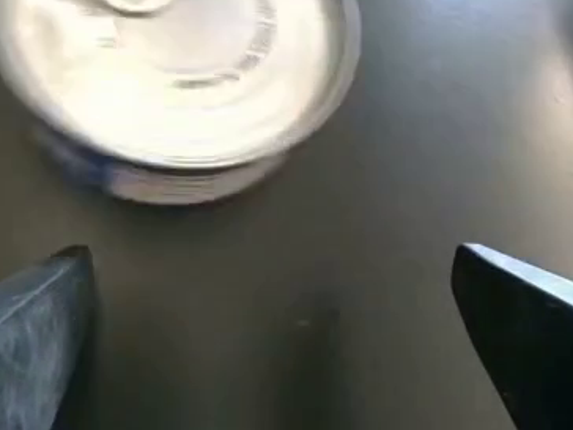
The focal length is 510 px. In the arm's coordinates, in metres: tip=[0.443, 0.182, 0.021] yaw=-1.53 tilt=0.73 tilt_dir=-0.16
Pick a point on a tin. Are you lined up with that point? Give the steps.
Tin: pixel (167, 13)
Where the gripper would land if lowered straight down: (257, 296)
Gap right in the picture: about -0.029 m
Gap up in the picture: about 0.058 m
Picture right, in the arm's axes = (cos(yaw), sin(yaw)) = (cos(-1.53), sin(-1.53)) = (0.041, -0.999)
Picture up, in the arm's axes = (-sin(yaw), cos(yaw)) = (0.999, 0.041)
Move = gap right * picture right + gap up * picture up = -0.029 * (0.041, -0.999) + 0.058 * (0.999, 0.041) = (0.057, 0.031) m
New position = tip + move = (0.443, 0.182) + (0.057, 0.031) = (0.500, 0.213) m
Length of the move = sqrt(0.057^2 + 0.031^2) = 0.065 m
Lined up (within 0.02 m)? 0.065 >= 0.02, so no
